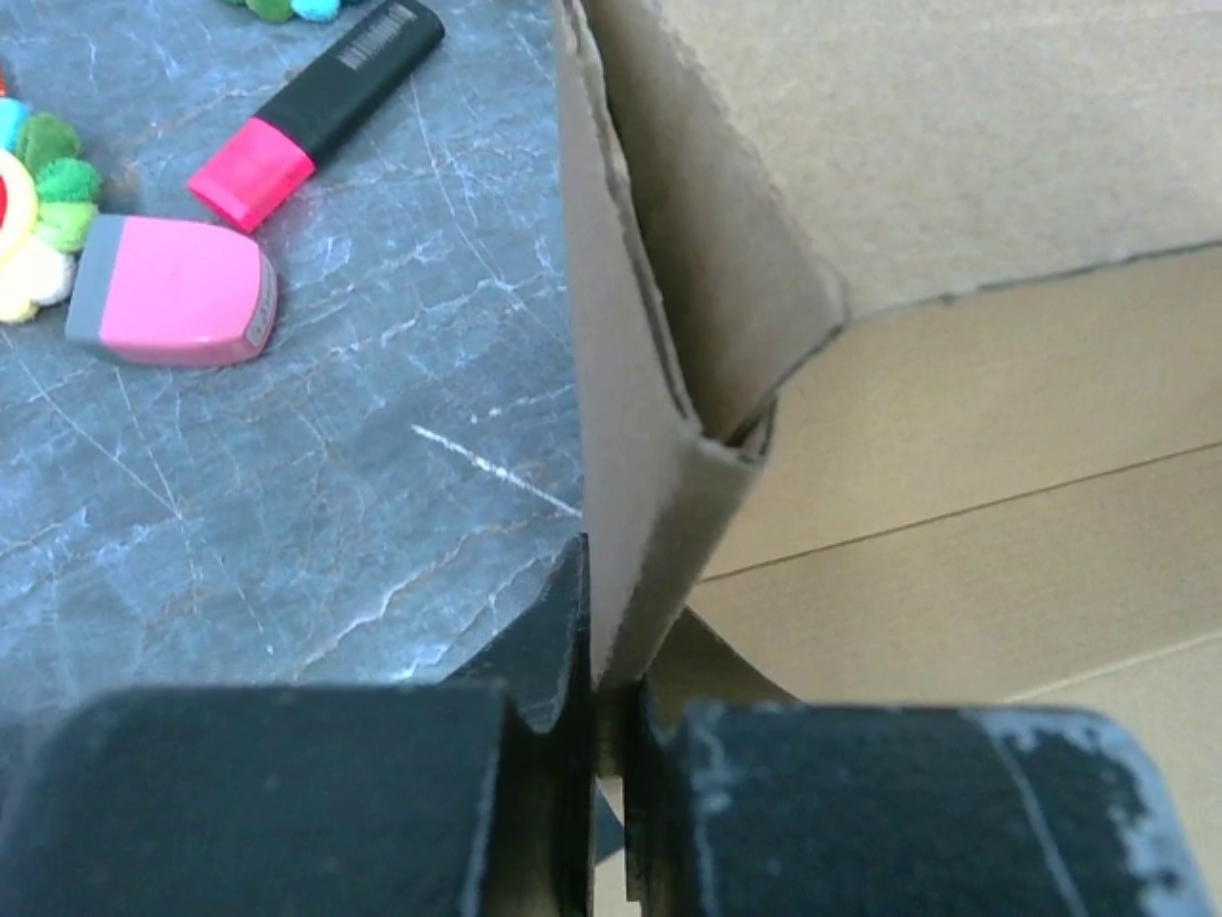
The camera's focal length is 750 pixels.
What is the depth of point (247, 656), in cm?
22.1
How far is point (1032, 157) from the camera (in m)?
0.076
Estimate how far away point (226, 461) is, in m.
0.233
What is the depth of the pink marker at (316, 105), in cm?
24.0
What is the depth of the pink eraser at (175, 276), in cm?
23.1
